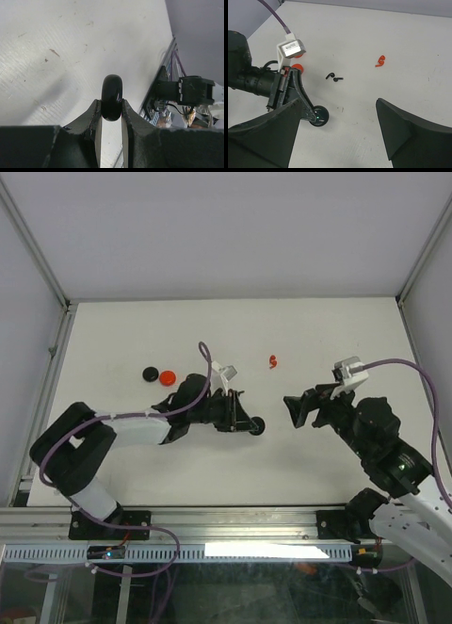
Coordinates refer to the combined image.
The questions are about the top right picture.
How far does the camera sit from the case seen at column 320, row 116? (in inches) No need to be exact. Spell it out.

Twelve inches

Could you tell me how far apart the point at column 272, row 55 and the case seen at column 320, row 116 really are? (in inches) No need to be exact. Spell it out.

Sixteen inches

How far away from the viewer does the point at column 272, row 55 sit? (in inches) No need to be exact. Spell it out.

Twenty-three inches

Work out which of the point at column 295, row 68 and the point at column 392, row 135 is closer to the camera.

The point at column 392, row 135

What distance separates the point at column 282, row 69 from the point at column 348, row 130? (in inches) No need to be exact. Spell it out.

Nine inches

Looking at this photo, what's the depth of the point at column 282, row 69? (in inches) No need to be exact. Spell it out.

Eleven inches

